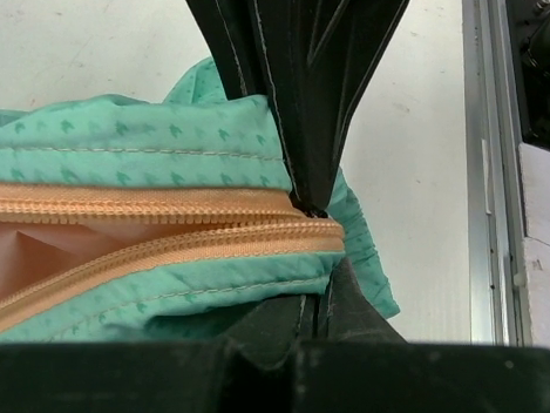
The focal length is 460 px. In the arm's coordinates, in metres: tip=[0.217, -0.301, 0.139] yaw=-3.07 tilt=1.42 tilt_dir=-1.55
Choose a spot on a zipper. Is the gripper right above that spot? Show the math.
Zipper: at (306, 234)
Going straight down, the gripper lands at: (271, 354)
Offset right in the picture ≈ -0.015 m, ignoring height (the point only appears right of the landing spot because of the viewpoint)
Offset up in the picture ≈ -0.012 m, ignoring height (the point only appears above the landing spot because of the viewpoint)
Picture right, in the arm's axes = (cos(yaw), sin(yaw)) = (cos(-3.07), sin(-3.07)) = (-0.997, -0.072)
Picture up, in the arm's axes = (-sin(yaw), cos(yaw)) = (0.072, -0.997)
Move = offset right · picture right + offset up · picture up = -0.015 · (-0.997, -0.072) + (-0.012) · (0.072, -0.997) = (0.014, 0.013) m
Goal = tip + move = (0.217, -0.301) + (0.014, 0.013) = (0.231, -0.288) m
Distance to move = √(0.014² + 0.013²) = 0.019 m
Lined up (within 0.02 m)? 0.019 < 0.02, so yes
